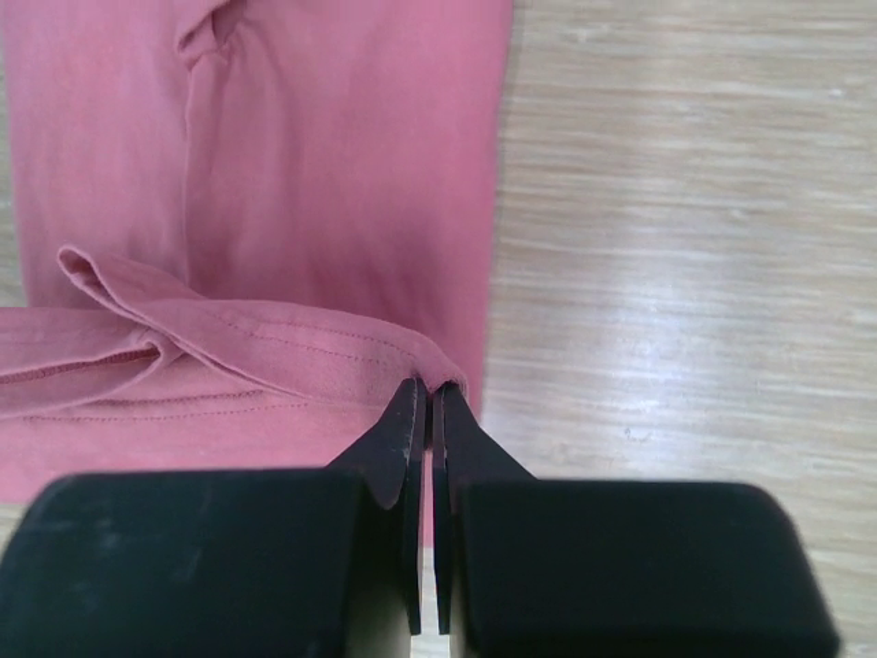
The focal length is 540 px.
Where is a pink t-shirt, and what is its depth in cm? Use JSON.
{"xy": [254, 181], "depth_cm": 23.9}
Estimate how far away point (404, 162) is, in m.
0.231
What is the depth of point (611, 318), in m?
0.238
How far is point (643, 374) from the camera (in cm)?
24.1
